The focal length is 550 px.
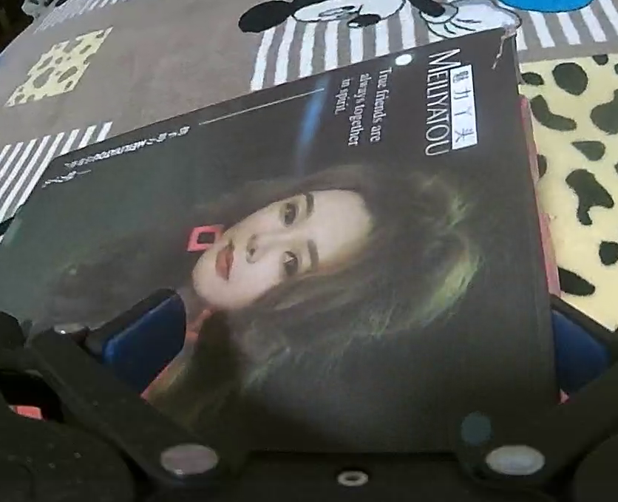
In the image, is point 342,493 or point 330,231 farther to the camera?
point 330,231

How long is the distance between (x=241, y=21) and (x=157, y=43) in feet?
0.382

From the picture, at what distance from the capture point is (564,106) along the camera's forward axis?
0.353 m

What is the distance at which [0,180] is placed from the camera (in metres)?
0.541

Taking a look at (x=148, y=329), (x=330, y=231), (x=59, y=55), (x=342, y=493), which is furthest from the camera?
(x=59, y=55)

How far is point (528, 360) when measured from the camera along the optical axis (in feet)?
0.353

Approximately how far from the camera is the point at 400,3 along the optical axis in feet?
1.614

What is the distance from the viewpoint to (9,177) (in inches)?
21.13

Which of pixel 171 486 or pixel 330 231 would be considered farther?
pixel 330 231

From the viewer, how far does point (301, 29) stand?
0.514 m

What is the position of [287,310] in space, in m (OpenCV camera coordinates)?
(-0.005, 0.015, 0.138)

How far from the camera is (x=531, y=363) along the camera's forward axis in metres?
0.107

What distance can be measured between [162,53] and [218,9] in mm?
90

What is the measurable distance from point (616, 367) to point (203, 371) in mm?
95

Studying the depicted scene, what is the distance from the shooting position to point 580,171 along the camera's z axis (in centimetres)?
31.8

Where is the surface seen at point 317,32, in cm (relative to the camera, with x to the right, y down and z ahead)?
(0.6, -20.9, 50.0)

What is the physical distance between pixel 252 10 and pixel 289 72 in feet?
0.504

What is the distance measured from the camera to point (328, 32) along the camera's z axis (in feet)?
1.619

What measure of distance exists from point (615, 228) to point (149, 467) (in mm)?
304

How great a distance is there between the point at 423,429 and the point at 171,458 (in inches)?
2.55

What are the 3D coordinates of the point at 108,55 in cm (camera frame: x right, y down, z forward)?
(-25.9, -23.8, 63.4)

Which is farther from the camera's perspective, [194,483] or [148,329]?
[148,329]

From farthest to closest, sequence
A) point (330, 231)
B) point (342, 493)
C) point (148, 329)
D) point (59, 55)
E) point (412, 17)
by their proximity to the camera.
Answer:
point (59, 55) → point (412, 17) → point (330, 231) → point (148, 329) → point (342, 493)
